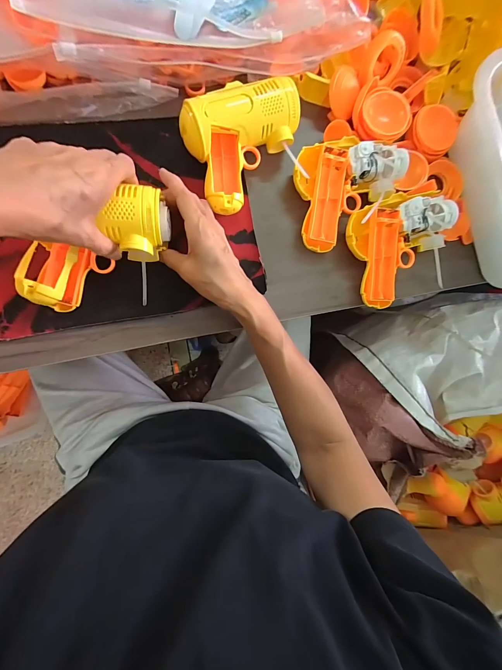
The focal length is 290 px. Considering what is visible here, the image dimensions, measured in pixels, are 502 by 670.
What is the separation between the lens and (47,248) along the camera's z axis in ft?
0.992

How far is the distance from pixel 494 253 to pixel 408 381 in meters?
0.196

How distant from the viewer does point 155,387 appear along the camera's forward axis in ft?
1.667

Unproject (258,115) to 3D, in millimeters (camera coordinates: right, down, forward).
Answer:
(8, -238, 317)

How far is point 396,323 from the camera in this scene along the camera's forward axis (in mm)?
481

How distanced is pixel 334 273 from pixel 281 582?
0.316 meters

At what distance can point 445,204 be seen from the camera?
0.358 meters

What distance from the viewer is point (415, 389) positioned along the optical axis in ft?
1.389

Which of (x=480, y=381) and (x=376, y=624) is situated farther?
(x=480, y=381)

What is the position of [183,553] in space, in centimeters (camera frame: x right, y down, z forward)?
(-4.3, 13.9, 18.6)

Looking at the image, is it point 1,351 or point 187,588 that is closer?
point 187,588

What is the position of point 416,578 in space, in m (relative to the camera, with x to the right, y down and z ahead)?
(0.109, 0.159, 0.192)

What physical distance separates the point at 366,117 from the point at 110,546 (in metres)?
0.491

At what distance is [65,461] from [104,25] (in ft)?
1.707

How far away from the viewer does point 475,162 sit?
0.363m

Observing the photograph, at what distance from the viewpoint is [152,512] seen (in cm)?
21.5

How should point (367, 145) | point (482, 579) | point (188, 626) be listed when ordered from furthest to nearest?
point (482, 579), point (367, 145), point (188, 626)

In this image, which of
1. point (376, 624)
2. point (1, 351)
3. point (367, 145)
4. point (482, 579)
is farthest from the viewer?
point (482, 579)

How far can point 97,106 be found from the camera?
33.7cm

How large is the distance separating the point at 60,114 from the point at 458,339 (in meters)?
0.584

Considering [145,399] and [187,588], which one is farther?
[145,399]

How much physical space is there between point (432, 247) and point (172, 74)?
38.0 cm

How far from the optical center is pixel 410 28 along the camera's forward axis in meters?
0.376
